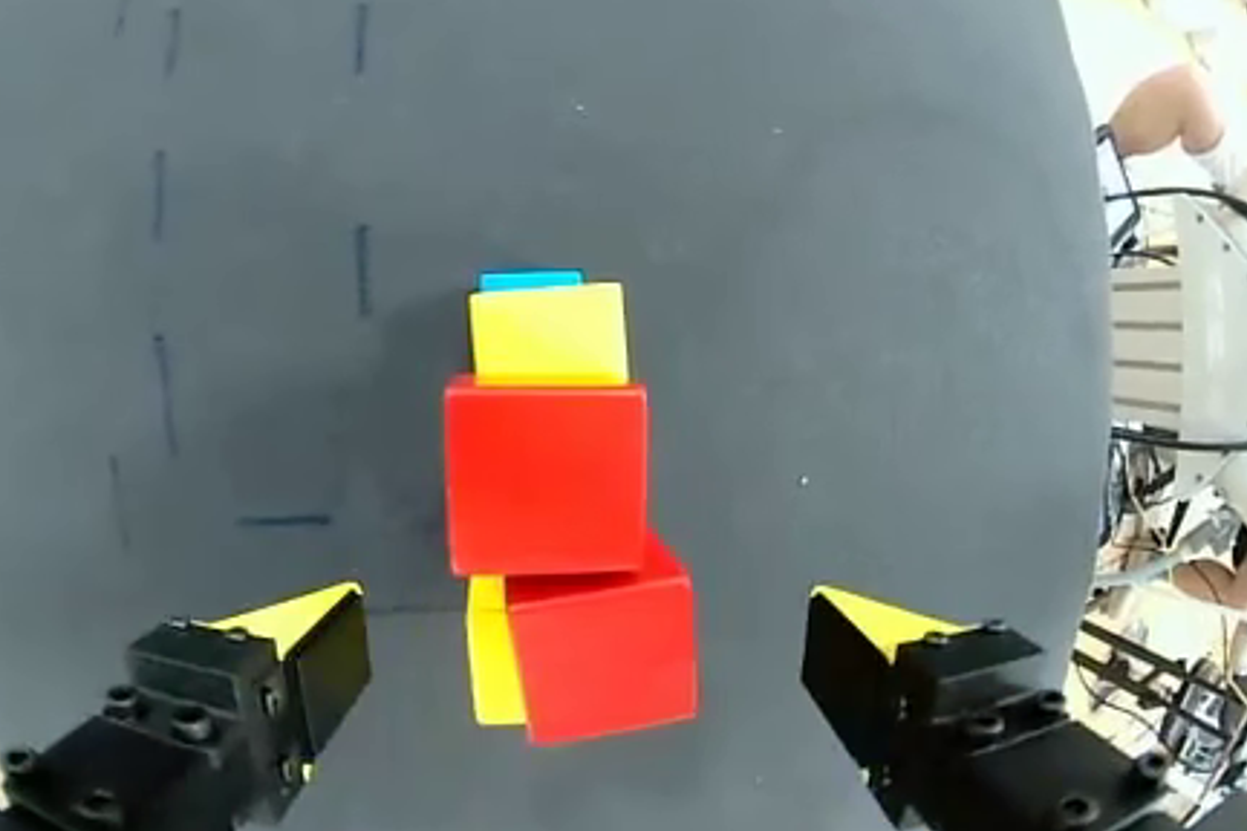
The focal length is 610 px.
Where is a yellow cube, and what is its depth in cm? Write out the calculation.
Location: (532, 333)
Endpoints: (471, 334), (624, 334)
Apparent span = 624 - 471 = 153 px
Physical span ≈ 3.0 cm
Depth = focal length × physical span / apparent span = 610 × 3.0 / 153 = 12.0 cm
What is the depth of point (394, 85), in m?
0.195
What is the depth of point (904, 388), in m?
0.228
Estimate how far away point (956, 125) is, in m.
0.226
